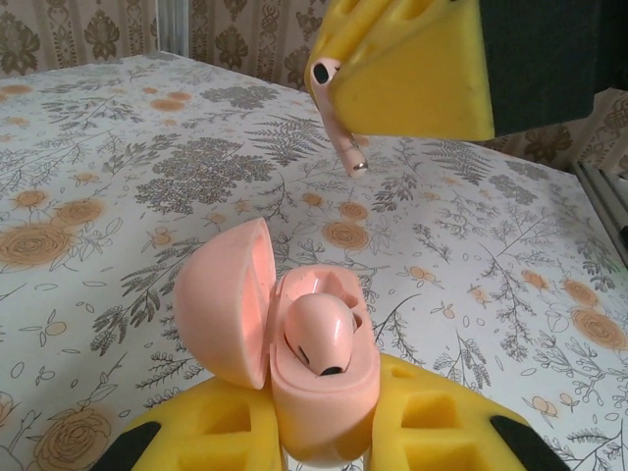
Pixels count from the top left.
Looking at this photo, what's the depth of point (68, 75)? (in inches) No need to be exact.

19 in or so.

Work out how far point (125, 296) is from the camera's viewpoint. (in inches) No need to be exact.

About 9 in from the camera.

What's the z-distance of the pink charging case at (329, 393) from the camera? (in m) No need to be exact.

0.06 m, roughly.

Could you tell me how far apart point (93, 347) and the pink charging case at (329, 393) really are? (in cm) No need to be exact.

They're about 18 cm apart.

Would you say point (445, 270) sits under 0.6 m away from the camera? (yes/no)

yes

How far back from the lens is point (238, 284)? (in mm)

Estimated at 64 mm.

